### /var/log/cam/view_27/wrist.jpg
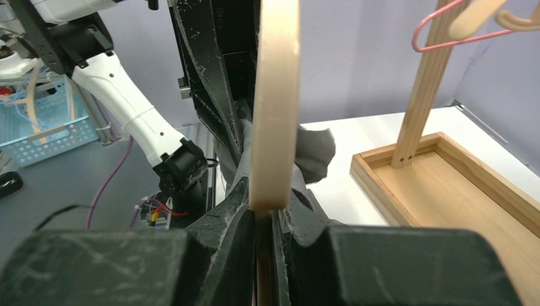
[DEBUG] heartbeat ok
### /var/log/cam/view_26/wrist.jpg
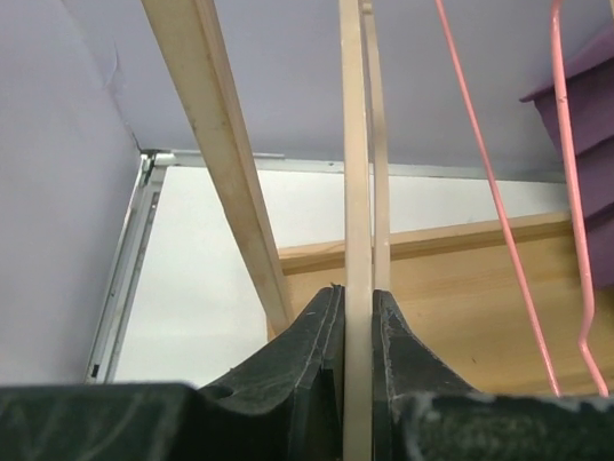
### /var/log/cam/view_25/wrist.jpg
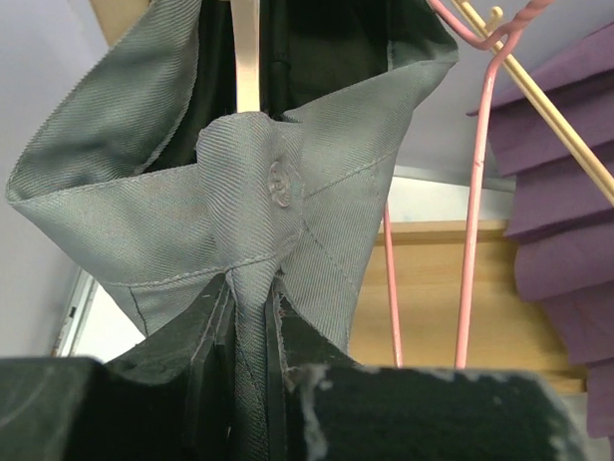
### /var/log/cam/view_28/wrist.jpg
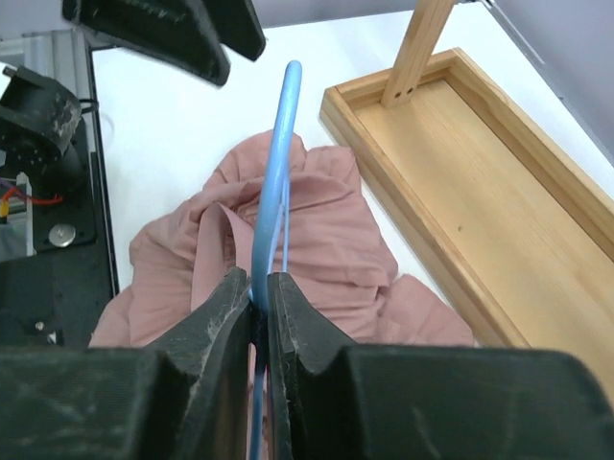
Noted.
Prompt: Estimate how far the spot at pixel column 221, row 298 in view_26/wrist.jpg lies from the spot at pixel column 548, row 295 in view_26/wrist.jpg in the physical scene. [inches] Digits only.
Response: 16.8

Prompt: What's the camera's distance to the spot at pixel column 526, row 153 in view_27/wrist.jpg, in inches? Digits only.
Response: 25.4

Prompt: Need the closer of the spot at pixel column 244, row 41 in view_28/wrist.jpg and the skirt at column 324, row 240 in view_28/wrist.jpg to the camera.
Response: spot at pixel column 244, row 41 in view_28/wrist.jpg

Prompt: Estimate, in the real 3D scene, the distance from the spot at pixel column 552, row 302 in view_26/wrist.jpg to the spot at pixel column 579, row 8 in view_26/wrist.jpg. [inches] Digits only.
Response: 13.9

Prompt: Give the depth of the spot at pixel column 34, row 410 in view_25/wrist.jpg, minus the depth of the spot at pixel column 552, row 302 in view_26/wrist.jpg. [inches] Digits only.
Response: -22.9

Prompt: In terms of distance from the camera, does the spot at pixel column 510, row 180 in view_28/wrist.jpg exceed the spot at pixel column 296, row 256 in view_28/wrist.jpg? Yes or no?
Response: yes

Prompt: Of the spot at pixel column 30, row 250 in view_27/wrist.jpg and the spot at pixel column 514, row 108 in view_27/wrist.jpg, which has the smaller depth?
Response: spot at pixel column 30, row 250 in view_27/wrist.jpg

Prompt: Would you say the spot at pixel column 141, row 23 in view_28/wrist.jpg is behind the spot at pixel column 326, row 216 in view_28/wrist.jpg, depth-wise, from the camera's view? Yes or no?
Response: no

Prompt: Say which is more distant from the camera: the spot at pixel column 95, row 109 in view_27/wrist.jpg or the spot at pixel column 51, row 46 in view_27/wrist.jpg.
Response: spot at pixel column 95, row 109 in view_27/wrist.jpg

